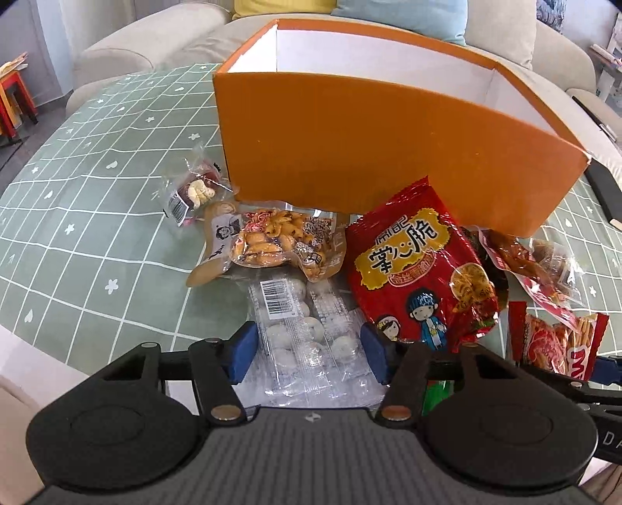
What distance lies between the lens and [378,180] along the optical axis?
0.663 ft

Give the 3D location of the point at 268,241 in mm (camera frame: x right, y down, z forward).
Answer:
(-27, -11, 180)

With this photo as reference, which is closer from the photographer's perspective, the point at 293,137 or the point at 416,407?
the point at 416,407

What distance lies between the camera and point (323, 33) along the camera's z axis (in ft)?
0.88

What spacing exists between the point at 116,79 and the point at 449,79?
2.343 ft

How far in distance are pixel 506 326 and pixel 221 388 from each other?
0.701 ft

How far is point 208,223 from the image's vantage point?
218 mm

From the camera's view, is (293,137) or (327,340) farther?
(293,137)

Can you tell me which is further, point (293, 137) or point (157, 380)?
point (293, 137)

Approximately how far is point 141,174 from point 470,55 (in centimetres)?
41.6

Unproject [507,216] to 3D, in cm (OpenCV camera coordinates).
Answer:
(17.4, -3.8, 21.4)

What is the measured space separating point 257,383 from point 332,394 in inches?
1.57

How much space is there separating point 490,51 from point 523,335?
109.5cm

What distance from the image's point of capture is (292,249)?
17.8 centimetres

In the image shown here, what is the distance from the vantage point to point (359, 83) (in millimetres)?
141

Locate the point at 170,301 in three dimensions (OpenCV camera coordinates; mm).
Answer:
(-100, 30, 187)

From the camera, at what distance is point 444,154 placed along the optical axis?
6.82 inches

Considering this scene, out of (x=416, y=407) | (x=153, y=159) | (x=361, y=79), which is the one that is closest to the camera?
(x=416, y=407)

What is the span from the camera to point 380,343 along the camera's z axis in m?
0.11

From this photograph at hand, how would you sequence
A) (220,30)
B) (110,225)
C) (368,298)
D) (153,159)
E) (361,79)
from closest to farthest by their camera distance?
(361,79), (368,298), (110,225), (153,159), (220,30)

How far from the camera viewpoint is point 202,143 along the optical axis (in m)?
0.29

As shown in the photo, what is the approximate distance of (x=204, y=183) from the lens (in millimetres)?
215

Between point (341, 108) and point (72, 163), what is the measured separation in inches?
14.30
